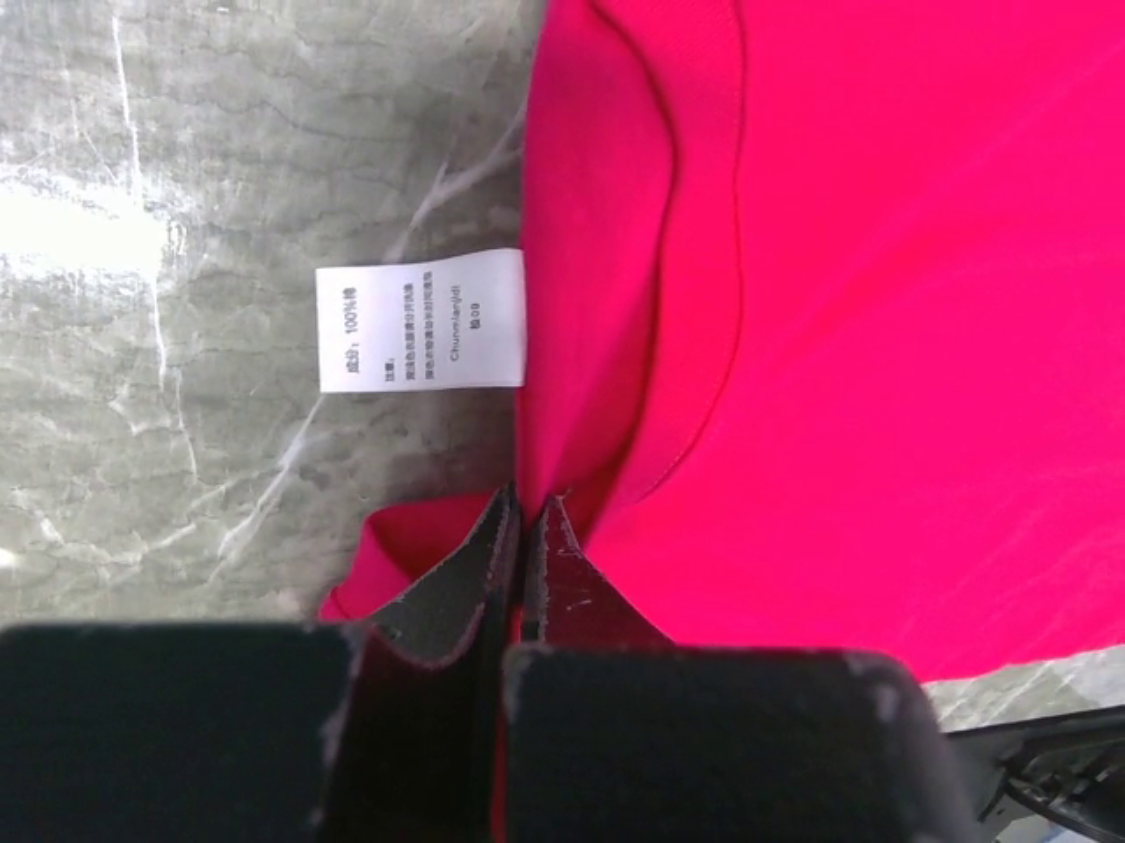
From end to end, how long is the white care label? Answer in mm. Roughly 47 millimetres
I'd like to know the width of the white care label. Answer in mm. Roughly 30 millimetres
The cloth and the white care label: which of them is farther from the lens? The cloth
